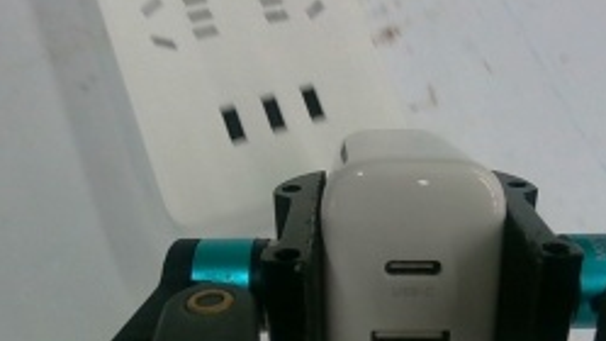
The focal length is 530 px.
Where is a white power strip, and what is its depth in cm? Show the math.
Pixel: (256, 81)
Endpoints: (129, 97), (363, 21)
Size in pixels = √((363 - 129)² + (97 - 21)²) = 246 px
Physical size ≈ 8.5 cm
Depth = focal length · physical size / size in pixels = 530 · 8.5 / 246 = 18.3 cm
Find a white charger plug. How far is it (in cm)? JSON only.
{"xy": [412, 203], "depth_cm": 9.3}
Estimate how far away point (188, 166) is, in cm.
17.0
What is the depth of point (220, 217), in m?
0.169
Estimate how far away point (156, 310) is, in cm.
8.5
